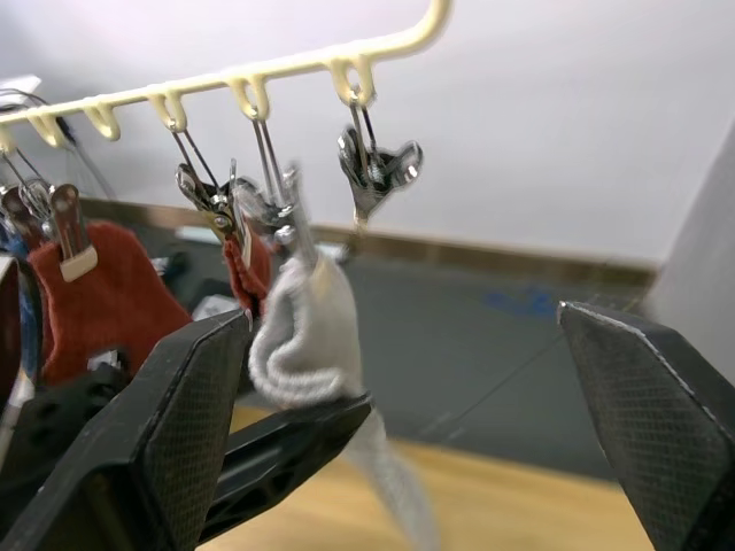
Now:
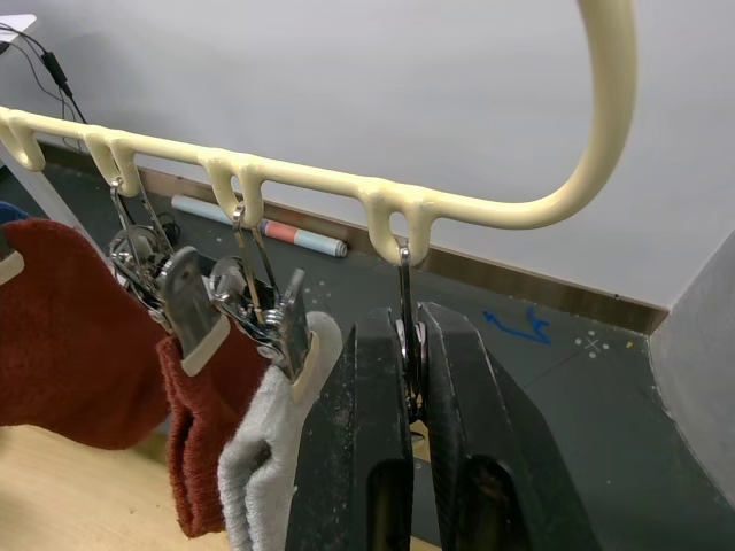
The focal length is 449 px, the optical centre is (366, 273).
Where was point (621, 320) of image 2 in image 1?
[620, 284]
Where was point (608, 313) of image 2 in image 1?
[605, 279]
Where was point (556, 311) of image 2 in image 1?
[556, 284]
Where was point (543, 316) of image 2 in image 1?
[544, 290]
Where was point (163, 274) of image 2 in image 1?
moved
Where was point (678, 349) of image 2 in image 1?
[674, 301]
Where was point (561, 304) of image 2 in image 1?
[559, 277]
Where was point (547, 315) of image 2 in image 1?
[547, 288]
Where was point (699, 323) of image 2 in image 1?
[689, 271]
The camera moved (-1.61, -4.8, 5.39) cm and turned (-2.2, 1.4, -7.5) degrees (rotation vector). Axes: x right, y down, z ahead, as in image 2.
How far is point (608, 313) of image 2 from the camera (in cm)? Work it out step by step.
Match in image 1: (605, 279)
Lens distortion: small
Corrected for the turn = (605, 279) rotated by (2.2, -1.4, 7.5) degrees = (589, 292)
Parallax in y = 292 - 313 = -21 px
Pixels from centre = 292 - 273 = 19 px
Depth = (focal length * move down - pixels from centre * move ahead) / parallax = (449 * (-4.8) - 19 * 5.39) / (-21) = (-2155.2 - 102.41) / (-21) = -2257.61 / (-21) = 107.5 cm
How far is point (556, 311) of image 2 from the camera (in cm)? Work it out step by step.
Match in image 1: (556, 284)
Lens distortion: small
Corrected for the turn = (556, 284) rotated by (2.2, -1.4, 7.5) degrees = (541, 291)
Parallax in y = 291 - 311 = -20 px
Pixels from centre = 291 - 273 = 18 px
Depth = (focal length * move down - pixels from centre * move ahead) / parallax = (449 * (-4.8) - 18 * 5.39) / (-20) = (-2155.2 - 97.02) / (-20) = -2252.22 / (-20) = 112.6 cm
